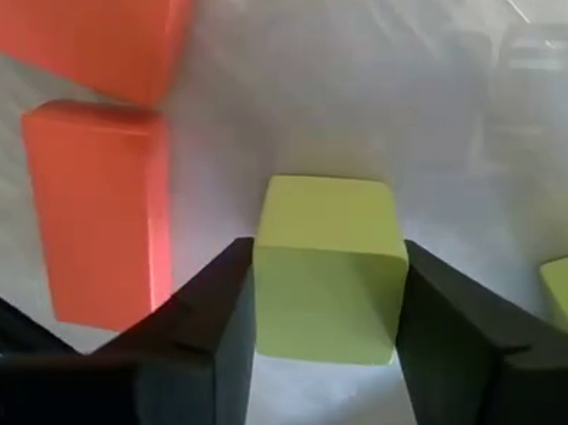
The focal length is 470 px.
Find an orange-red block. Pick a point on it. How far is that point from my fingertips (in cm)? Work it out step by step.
Where the fingertips would meet: at (322, 257), depth ≈ 10.9 cm
Orange-red block: at (97, 144), depth ≈ 10.5 cm
Forward = object depth - fingertip depth = 10.5 - 10.9 = -0.4 cm
Right of the fingertips ≈ -5.1 cm
Down from the fingertips ≈ -2.6 cm
Straight-line distance = √(forward² + right² + down²) = √((-0.4)² + (-5.1)² + (-2.6)²) = 5.7 cm
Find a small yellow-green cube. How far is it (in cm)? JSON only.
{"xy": [330, 244], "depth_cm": 8.8}
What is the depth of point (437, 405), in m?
0.077
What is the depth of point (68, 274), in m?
0.123
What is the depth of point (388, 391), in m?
0.145
